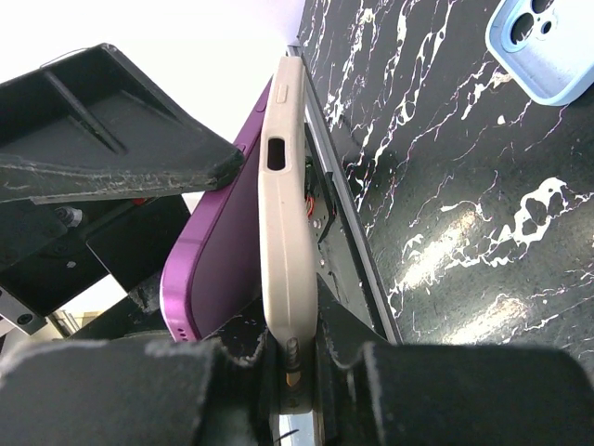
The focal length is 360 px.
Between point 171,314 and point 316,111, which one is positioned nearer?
point 171,314

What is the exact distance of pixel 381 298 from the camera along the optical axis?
1.229ft

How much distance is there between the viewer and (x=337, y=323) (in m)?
0.087

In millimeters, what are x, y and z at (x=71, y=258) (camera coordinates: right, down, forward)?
(-113, 16, 177)

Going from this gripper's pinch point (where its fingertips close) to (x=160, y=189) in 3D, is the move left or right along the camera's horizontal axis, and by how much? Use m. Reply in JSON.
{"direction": "left", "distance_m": 0.038}

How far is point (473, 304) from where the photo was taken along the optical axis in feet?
0.822

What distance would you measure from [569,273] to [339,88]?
0.360 metres

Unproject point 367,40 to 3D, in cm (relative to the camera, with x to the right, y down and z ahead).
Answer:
(7.2, -20.3, 39.4)

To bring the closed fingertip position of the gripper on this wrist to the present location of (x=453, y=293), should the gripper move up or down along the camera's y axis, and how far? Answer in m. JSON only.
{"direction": "down", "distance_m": 0.030}

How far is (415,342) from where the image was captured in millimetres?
324

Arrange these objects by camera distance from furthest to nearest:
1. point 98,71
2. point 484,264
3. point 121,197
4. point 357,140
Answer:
point 357,140
point 484,264
point 98,71
point 121,197

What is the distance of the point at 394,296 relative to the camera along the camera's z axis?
1.149 ft

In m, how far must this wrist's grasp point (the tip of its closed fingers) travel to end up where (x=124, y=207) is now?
0.094

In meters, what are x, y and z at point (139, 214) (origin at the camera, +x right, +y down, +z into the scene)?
(-0.079, -0.006, 0.177)

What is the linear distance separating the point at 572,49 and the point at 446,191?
11.6 cm

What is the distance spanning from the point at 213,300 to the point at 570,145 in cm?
19.4

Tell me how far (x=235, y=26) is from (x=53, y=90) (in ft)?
2.026

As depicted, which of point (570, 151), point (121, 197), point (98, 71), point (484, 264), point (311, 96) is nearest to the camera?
point (121, 197)

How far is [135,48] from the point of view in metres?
0.654

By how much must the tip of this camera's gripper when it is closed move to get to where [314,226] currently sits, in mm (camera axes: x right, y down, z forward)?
(22, -20, 385)

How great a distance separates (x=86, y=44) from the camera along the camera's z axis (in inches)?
24.83

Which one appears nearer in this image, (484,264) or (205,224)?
(205,224)

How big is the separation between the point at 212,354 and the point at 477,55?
10.80 inches

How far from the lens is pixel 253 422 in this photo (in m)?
0.063

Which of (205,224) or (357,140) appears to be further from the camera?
(357,140)

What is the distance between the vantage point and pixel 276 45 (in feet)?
2.296

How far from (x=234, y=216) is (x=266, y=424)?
0.055 meters
